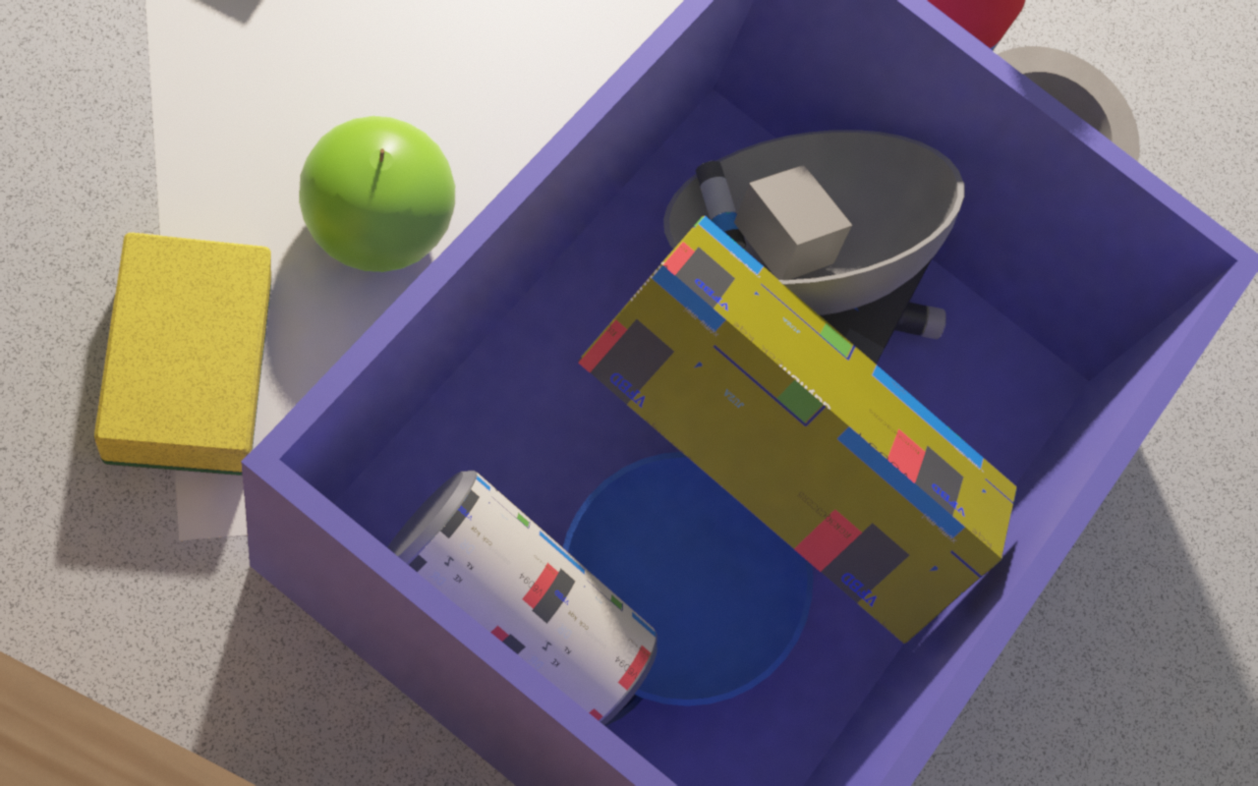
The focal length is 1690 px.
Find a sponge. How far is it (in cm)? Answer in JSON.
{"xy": [184, 355], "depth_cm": 84.7}
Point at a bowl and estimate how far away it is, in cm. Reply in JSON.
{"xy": [694, 577], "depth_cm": 86.3}
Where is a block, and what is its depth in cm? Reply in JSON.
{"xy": [792, 223], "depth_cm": 85.5}
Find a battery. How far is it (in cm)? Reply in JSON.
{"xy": [718, 199], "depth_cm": 89.3}
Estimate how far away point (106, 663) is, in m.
0.825
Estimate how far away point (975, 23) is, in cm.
88.2
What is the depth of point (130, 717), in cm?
81.9
